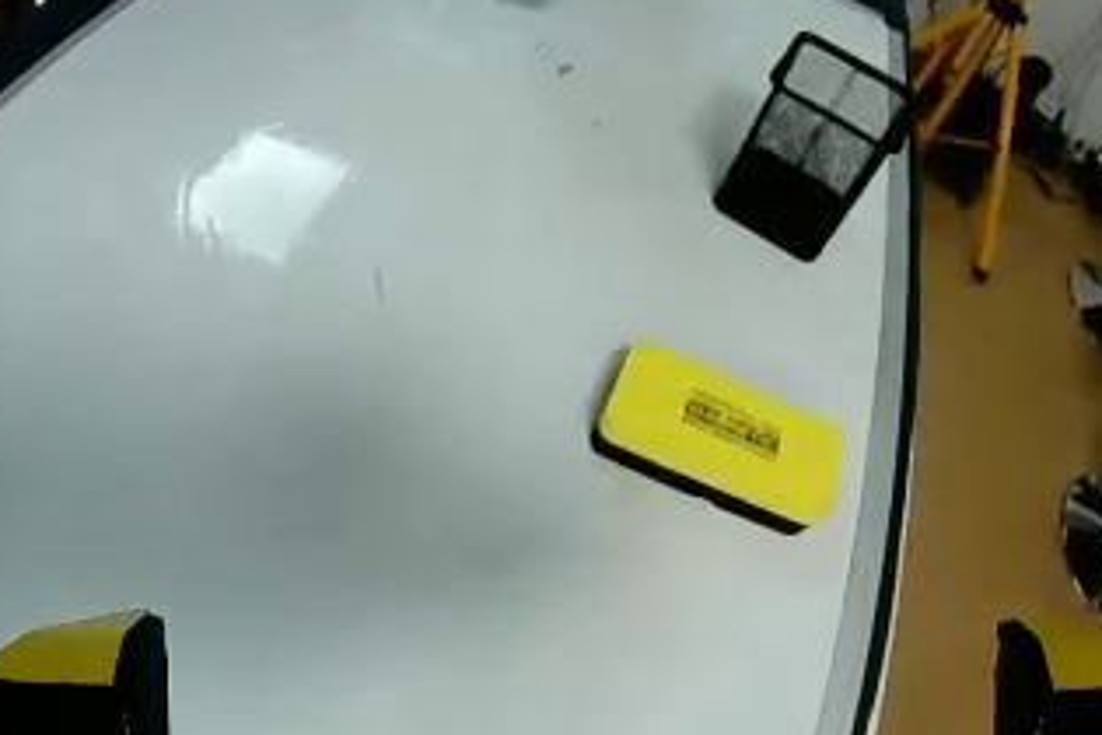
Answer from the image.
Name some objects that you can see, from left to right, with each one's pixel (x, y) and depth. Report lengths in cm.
yellow whiteboard eraser: [669, 418], 31.4 cm
black mesh pen holder: [827, 124], 35.9 cm

